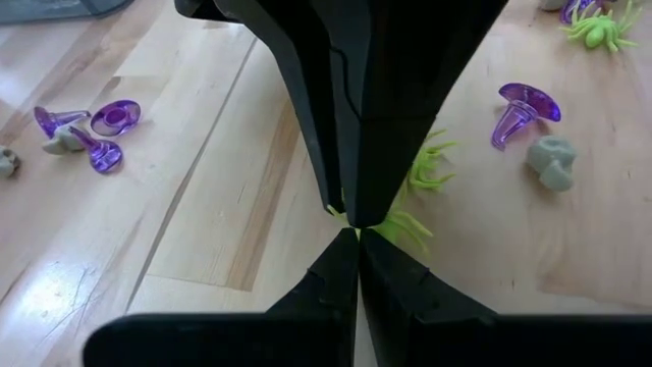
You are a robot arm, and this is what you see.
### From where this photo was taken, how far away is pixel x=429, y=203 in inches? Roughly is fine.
5 in

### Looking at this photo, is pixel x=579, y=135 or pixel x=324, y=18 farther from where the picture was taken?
pixel x=579, y=135

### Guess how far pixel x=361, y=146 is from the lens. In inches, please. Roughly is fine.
3 in

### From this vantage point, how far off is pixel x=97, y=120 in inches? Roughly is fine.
6 in

